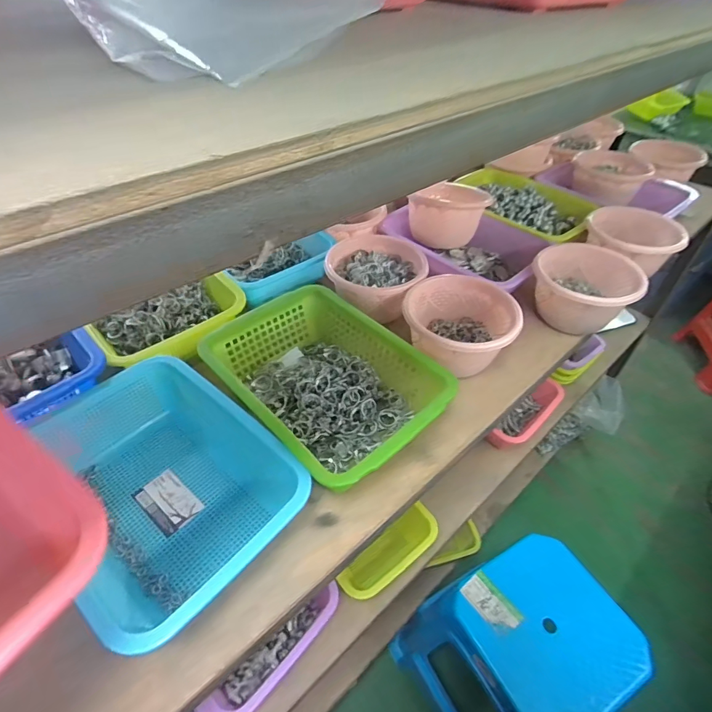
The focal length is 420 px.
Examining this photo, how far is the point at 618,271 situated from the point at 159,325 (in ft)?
2.255

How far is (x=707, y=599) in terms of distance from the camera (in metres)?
1.374

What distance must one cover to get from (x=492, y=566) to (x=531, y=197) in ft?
2.408

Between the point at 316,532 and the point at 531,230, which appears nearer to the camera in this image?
the point at 316,532

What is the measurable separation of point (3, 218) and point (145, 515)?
406 millimetres

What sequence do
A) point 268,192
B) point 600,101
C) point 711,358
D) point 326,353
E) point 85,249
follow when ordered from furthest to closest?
point 711,358 > point 326,353 > point 600,101 > point 268,192 > point 85,249

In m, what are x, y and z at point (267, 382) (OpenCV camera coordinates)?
(-0.115, 0.035, 0.549)

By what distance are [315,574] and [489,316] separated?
0.395 metres

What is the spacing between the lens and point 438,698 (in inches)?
36.97

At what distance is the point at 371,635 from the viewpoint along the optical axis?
3.133 ft

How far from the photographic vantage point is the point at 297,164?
0.145 meters

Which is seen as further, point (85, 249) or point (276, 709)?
point (276, 709)

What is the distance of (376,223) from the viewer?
0.732 metres

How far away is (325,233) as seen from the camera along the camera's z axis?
2.218ft

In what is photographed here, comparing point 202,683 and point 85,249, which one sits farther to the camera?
point 202,683

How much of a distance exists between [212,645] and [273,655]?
306mm

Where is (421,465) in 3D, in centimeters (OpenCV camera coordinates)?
(7.4, 12.3, 47.9)

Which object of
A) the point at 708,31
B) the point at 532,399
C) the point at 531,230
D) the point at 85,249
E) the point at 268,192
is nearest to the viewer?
the point at 85,249

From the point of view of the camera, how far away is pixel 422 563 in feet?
2.459

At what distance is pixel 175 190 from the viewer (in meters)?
0.124

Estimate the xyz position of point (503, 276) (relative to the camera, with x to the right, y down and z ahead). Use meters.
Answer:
(0.250, -0.135, 0.719)

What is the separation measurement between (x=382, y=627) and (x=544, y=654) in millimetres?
352

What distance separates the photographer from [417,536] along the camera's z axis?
0.767 m
